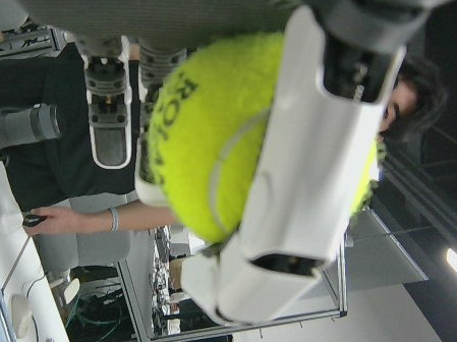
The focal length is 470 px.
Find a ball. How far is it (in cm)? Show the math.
Position in the image: (215, 146)
Edges: (184, 224), (228, 39)
Apparent size = √((228 - 184)² + (224 - 39)²) = 190 px
Real size ≈ 4.3 cm
Depth = focal length × real size / apparent size = 470 × 4.3 / 190 = 10.6 cm
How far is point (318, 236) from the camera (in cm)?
8.3
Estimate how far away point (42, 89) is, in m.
1.141
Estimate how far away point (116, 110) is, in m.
0.208
